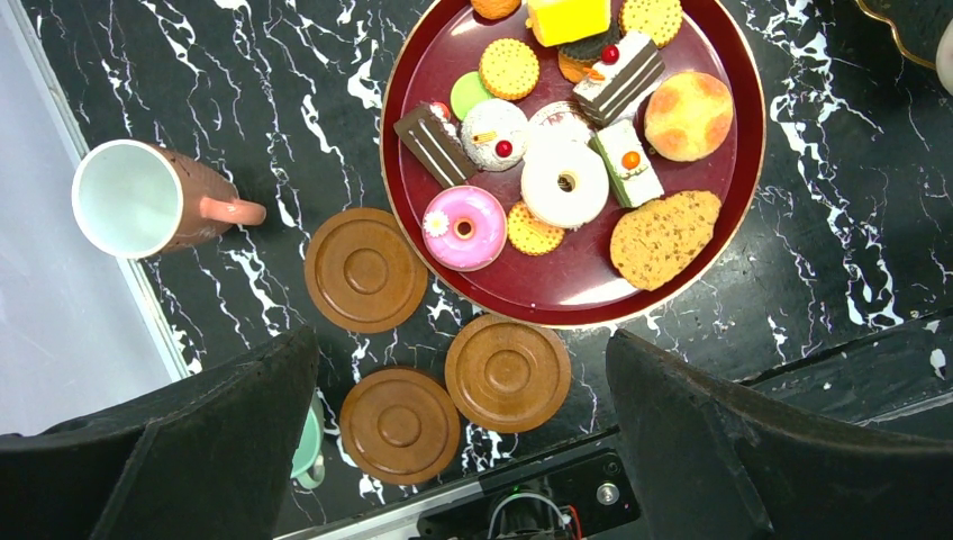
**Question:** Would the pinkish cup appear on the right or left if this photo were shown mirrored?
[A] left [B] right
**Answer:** B

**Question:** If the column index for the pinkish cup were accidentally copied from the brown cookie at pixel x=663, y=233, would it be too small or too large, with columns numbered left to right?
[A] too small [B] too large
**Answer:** B

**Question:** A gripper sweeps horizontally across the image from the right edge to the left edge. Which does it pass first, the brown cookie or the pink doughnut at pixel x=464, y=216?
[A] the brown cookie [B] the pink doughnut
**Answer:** A

